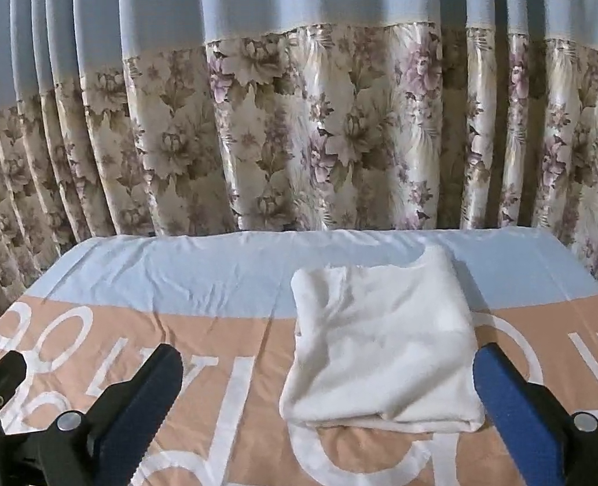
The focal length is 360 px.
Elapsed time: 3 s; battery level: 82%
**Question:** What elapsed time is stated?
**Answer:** The stated elapsed time is 3 s.

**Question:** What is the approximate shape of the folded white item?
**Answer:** Roughly square

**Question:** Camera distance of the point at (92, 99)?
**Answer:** ~30.0 inches

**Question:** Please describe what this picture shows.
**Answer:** A folded white cloth item lies on a blue and orange-brown surface with white lettering, in front of a floral curtain, with gripper fingers visible at the lower edges.

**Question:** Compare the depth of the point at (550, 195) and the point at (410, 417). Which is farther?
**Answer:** the point at (550, 195)

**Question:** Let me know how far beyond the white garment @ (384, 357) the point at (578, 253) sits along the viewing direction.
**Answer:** ~15.5 inches

